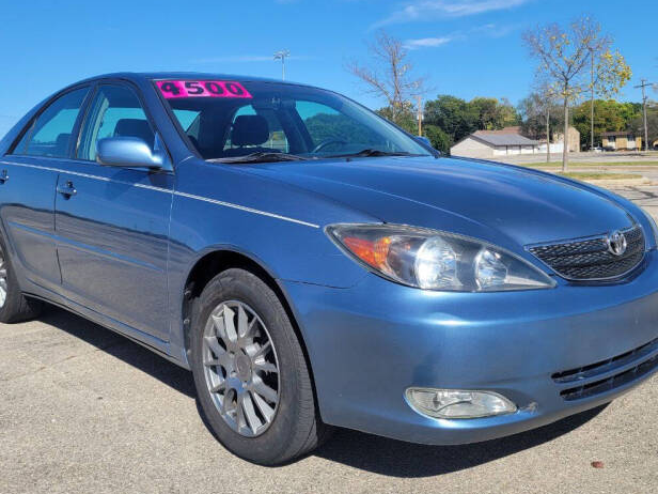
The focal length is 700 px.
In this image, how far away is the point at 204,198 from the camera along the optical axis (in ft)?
9.15

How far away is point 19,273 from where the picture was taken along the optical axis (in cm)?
438

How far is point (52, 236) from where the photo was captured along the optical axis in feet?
12.5

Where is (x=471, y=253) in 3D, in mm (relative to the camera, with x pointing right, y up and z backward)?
(461, -22, -2259)

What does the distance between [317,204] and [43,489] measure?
140 centimetres

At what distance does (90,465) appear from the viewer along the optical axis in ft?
8.80

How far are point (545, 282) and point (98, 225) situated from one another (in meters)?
2.13

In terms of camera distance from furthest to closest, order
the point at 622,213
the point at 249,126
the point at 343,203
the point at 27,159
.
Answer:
the point at 27,159, the point at 249,126, the point at 622,213, the point at 343,203

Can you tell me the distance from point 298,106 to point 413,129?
104 ft

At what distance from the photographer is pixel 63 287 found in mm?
3835

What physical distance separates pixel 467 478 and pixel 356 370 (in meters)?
0.65

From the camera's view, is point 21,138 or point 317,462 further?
point 21,138

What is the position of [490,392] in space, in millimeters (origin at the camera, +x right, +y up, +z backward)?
(505, -454, -2194)

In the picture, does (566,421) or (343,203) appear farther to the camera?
(566,421)

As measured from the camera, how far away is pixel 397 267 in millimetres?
2214

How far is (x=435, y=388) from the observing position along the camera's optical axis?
217 cm

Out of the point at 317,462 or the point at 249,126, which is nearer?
the point at 317,462

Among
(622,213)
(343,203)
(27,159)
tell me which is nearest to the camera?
(343,203)

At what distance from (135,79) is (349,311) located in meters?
2.02

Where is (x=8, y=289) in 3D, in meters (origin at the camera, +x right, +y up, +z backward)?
(-2.12, -0.28, -4.60)

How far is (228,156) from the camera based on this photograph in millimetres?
3114

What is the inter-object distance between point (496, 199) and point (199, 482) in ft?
4.94

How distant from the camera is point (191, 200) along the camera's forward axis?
9.31 feet
